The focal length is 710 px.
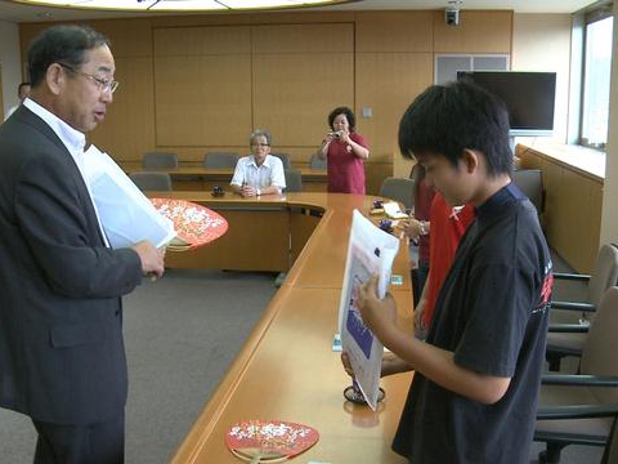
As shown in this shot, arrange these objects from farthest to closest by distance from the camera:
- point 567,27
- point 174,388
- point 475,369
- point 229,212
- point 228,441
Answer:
1. point 567,27
2. point 229,212
3. point 174,388
4. point 228,441
5. point 475,369

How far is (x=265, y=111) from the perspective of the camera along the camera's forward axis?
9807 millimetres

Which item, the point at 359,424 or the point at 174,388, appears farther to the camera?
the point at 174,388

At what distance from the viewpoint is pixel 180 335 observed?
4690 millimetres

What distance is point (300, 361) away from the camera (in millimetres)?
2137

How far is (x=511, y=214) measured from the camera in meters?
1.12

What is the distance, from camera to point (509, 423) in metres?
1.18

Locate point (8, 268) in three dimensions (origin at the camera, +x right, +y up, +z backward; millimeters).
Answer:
(-719, -88, -1685)

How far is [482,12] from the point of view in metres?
9.16

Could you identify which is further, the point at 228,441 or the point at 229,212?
the point at 229,212

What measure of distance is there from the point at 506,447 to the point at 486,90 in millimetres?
592

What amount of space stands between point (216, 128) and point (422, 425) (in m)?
9.04

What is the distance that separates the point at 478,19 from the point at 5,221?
27.9 feet

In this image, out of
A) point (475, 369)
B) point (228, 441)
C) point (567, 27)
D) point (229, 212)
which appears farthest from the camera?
point (567, 27)

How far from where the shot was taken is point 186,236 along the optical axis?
2.07 m

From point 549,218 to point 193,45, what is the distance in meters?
5.47

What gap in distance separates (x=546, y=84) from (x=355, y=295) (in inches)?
255

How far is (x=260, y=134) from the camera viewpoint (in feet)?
19.4

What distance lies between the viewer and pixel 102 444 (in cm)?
185

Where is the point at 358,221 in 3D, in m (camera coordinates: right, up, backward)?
(0.10, 0.02, -1.42)

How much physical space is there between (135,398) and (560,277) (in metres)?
2.21

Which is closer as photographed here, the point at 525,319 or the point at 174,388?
the point at 525,319

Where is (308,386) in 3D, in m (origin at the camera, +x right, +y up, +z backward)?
(0.00, -0.43, -1.96)
